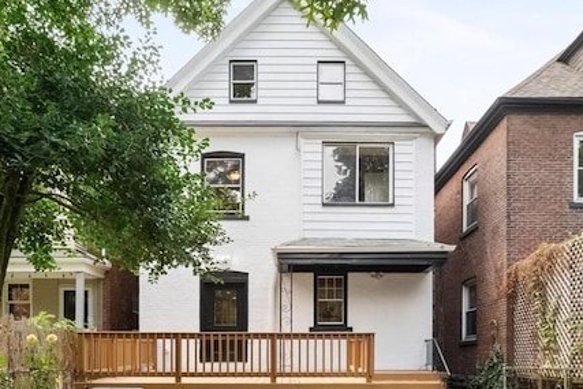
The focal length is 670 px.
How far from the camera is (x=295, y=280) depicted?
14.2 metres

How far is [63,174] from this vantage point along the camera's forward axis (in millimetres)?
5579

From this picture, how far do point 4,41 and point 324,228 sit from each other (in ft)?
30.9

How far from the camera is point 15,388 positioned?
8.75 metres

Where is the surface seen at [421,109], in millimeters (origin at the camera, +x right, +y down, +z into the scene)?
(2772, -1805, 14355)

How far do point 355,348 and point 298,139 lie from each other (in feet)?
17.4

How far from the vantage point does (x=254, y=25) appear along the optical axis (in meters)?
14.7

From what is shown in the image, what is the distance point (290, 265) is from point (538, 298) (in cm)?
480

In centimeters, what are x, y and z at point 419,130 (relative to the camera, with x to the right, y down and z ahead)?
(275, -137, 1440)

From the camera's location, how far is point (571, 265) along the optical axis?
11.2 m

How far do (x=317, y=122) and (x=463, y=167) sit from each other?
578 cm

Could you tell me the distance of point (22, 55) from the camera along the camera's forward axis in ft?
18.3

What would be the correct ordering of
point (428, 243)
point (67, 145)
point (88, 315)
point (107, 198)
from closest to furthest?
1. point (67, 145)
2. point (107, 198)
3. point (428, 243)
4. point (88, 315)

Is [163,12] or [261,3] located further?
[261,3]

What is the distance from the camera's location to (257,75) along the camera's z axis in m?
14.6

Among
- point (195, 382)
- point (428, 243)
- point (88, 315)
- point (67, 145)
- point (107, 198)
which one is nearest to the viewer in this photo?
point (67, 145)

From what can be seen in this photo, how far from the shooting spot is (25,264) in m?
15.6

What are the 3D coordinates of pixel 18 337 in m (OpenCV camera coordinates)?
(-3.70, 1.95, 9.21)

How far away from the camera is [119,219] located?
592cm

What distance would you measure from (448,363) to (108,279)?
955 centimetres

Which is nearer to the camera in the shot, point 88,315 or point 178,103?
point 178,103

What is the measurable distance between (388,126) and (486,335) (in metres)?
5.30

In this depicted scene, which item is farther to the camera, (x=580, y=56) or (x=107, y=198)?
(x=580, y=56)
